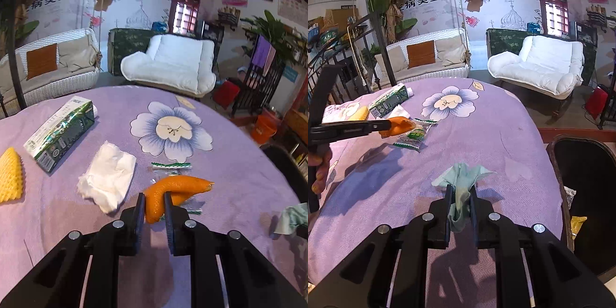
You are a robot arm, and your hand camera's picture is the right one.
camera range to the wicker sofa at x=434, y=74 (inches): 47.9
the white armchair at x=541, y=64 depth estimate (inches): 47.7
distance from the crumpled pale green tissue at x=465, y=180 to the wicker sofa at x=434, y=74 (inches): 54.0
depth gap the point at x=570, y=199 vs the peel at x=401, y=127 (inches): 3.8
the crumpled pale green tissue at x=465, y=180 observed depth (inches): 4.6
